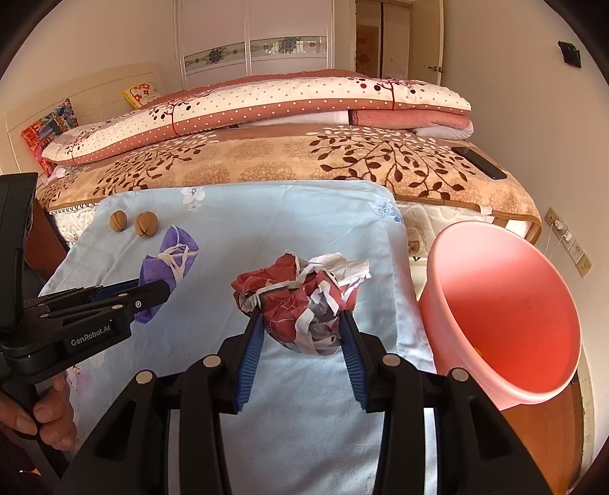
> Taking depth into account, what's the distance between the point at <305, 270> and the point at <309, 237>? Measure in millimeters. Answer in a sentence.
The actual distance between the point at <305, 270> and the point at <309, 237> is close to 145 mm.
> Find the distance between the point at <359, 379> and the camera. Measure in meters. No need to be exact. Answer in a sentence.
The depth of the point at <359, 379> is 0.08 m.
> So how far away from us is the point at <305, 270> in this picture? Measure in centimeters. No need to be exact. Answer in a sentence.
The depth of the point at <305, 270> is 12 cm.
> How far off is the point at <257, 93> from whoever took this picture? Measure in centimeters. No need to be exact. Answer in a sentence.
Measured from the camera, the point at <257, 93> is 49 cm away.
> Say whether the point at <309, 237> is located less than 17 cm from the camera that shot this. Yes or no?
no
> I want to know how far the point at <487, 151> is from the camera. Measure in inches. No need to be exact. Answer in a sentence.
Along the camera's viewing axis, the point at <487, 151> is 48 in out.
